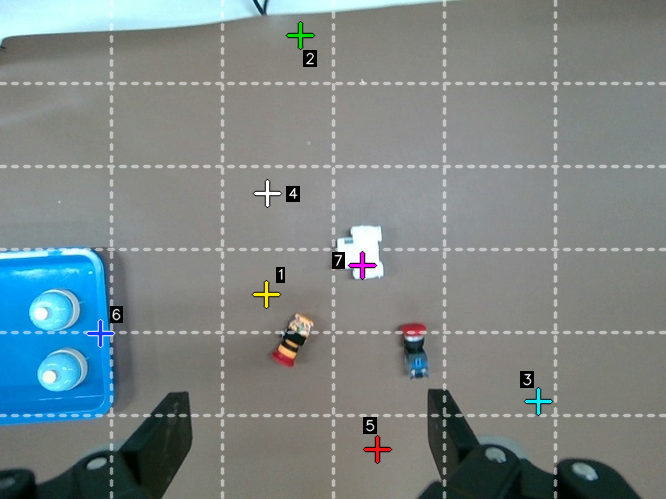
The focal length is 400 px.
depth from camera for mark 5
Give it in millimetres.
646mm
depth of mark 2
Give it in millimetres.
623mm
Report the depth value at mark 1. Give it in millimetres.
636mm
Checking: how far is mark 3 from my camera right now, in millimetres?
643mm
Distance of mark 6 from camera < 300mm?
no
